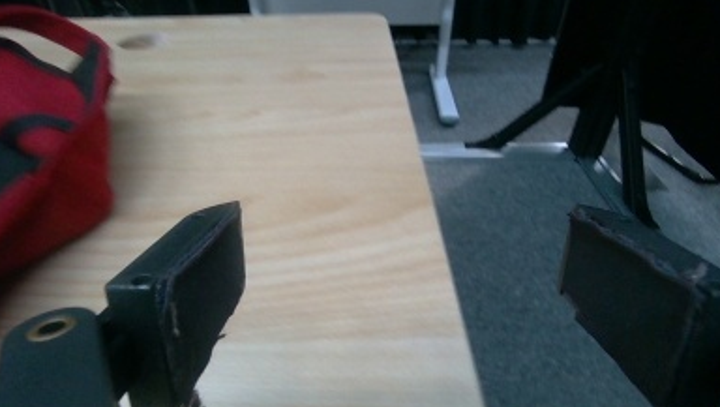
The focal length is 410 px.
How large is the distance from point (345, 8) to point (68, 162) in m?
1.626

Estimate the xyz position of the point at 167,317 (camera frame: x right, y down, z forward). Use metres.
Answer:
(-0.030, 0.018, 0.063)

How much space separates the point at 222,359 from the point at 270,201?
3.45 inches

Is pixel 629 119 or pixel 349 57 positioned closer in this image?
pixel 349 57

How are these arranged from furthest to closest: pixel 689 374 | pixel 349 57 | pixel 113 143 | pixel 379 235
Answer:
pixel 349 57 → pixel 113 143 → pixel 379 235 → pixel 689 374

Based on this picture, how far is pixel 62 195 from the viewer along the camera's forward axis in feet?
0.561

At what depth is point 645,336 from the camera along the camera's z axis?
0.230 ft

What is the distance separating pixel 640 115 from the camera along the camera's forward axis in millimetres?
1164

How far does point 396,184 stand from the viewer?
22.0 cm

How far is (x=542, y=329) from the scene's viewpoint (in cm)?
83.4

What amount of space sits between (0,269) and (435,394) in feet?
0.577

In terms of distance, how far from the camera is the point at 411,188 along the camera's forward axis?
0.217 meters

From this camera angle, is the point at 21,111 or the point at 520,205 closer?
the point at 21,111

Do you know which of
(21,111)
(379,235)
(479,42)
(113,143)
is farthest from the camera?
(479,42)

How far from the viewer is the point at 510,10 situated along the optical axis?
6.679ft

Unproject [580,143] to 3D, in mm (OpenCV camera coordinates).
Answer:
(693, -189, 1277)

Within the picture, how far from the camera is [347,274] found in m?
0.171

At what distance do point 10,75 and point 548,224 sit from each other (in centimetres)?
111.6

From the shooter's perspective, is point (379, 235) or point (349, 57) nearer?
point (379, 235)

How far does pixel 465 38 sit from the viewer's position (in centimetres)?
213.4

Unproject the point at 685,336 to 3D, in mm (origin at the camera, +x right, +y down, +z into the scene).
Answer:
(50, 21, 62)

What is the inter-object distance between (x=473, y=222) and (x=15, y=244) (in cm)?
103.4

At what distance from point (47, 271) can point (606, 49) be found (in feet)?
4.401
